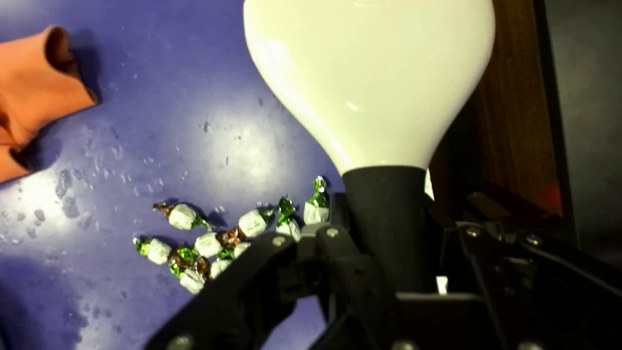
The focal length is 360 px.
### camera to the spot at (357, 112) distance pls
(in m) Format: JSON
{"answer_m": 0.139}

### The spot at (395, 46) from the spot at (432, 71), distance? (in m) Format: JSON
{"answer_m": 0.017}

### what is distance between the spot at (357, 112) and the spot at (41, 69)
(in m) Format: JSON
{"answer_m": 0.294}

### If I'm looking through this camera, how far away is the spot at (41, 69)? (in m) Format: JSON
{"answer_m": 0.294}

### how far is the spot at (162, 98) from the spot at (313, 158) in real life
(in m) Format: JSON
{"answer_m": 0.147}

